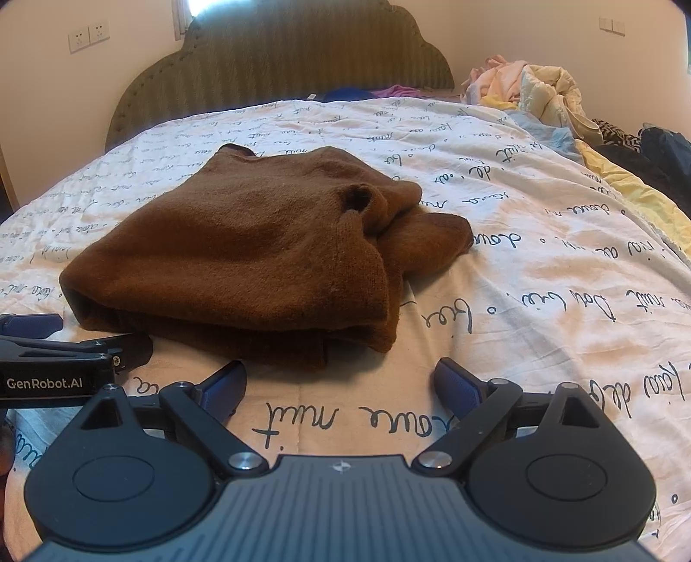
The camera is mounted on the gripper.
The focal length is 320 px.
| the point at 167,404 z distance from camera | 7.2 cm |
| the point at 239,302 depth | 13.4 cm |
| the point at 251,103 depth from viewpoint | 119.4 cm |
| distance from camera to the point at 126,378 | 13.4 cm |
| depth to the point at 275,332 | 13.9 cm |
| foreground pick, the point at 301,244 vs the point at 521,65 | The point at 301,244 |
